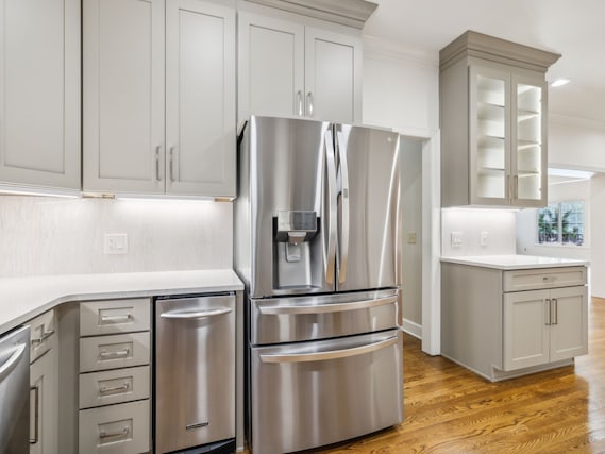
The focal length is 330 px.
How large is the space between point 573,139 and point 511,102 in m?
2.70

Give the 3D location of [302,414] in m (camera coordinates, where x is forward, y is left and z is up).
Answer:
(1.71, 0.00, -0.97)

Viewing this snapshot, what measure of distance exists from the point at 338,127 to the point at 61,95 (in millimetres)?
1399

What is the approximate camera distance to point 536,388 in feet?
8.31

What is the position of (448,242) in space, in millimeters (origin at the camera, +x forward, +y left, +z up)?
(3133, -1362, -150)

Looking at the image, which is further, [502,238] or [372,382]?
[502,238]

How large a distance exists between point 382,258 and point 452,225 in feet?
5.17

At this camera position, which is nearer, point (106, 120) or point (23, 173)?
point (23, 173)

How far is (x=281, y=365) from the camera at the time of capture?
66.3 inches

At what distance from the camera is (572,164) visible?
15.7 ft

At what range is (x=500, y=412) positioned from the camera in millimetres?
2196

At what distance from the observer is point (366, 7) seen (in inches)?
90.5

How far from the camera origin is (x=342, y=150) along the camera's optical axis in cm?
179

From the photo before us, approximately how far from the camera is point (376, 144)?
1.89 metres

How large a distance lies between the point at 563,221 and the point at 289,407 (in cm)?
859

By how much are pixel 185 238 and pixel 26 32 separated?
130 centimetres

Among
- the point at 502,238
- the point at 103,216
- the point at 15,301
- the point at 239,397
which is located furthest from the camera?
the point at 502,238

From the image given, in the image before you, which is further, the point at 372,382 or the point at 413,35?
the point at 413,35

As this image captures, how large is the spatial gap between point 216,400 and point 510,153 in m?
3.04

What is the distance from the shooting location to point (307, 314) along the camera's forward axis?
5.67ft

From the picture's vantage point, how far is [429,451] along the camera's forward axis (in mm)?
1792

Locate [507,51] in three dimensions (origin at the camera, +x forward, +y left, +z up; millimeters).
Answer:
(2902, -1772, 1516)

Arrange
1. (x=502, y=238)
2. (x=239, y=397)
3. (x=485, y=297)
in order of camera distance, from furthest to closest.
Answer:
1. (x=502, y=238)
2. (x=485, y=297)
3. (x=239, y=397)
